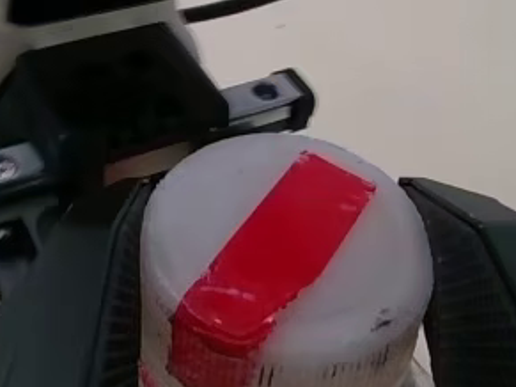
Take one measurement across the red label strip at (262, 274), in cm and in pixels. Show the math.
Actual size ≈ 1.1 cm
Edges: (221, 249), (295, 295)
Apparent size = √((295 - 221)² + (295 - 249)²) = 87 px
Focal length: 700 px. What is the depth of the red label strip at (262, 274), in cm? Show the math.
Distance from the camera = focal length × actual size / apparent size = 700 × 1.1 / 87 = 8.9 cm
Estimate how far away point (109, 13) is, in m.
0.15
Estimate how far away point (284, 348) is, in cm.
7.7
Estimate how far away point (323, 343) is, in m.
0.08
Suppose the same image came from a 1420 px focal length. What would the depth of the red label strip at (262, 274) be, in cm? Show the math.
Distance from the camera = focal length × actual size / apparent size = 1420 × 1.1 / 87 = 18.0 cm
